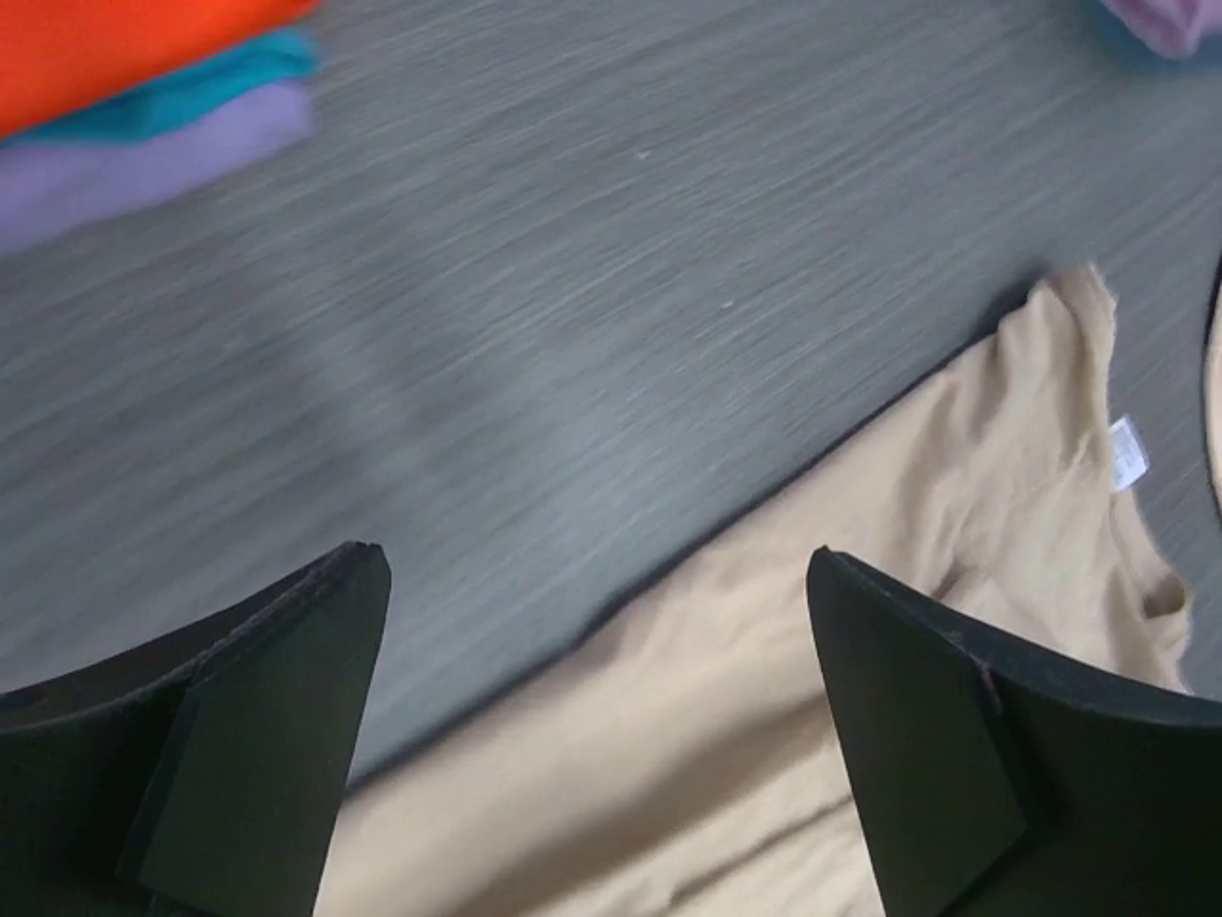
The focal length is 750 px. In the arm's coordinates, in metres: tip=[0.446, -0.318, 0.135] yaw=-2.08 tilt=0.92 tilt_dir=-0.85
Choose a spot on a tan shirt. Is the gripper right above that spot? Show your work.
Tan shirt: pixel (659, 774)
Spot straight below the gripper: (467, 509)
Offset right in the picture ≈ 0.069 m
Offset up in the picture ≈ -0.100 m
Picture right, in the arm's axes = (cos(yaw), sin(yaw)) = (cos(-2.08), sin(-2.08)) = (-0.487, -0.873)
Picture up, in the arm's axes = (-sin(yaw), cos(yaw)) = (0.873, -0.487)
Move = offset right × picture right + offset up × picture up = 0.069 × (-0.487, -0.873) + (-0.100) × (0.873, -0.487) = (-0.121, -0.012) m
Goal = tip + move = (0.446, -0.318) + (-0.121, -0.012) = (0.325, -0.330) m
Distance to move = √((-0.121)² + (-0.012)²) = 0.122 m
Lined up (within 0.02 m)? 0.122 ≥ 0.02, so no
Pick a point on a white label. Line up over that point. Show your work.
White label: pixel (1131, 463)
Spot straight below the gripper: (467, 509)
Offset right in the picture ≈ 0.336 m
Offset up in the picture ≈ 0.010 m
Picture right, in the arm's axes = (cos(yaw), sin(yaw)) = (cos(-2.08), sin(-2.08)) = (-0.487, -0.873)
Picture up, in the arm's axes = (-sin(yaw), cos(yaw)) = (0.873, -0.487)
Move = offset right × picture right + offset up × picture up = 0.336 × (-0.487, -0.873) + 0.010 × (0.873, -0.487) = (-0.155, -0.298) m
Goal = tip + move = (0.446, -0.318) + (-0.155, -0.298) = (0.291, -0.616) m
Distance to move = √((-0.155)² + (-0.298)²) = 0.336 m
Lined up to begin with (within 0.02 m)? 0.336 ≥ 0.02, so no
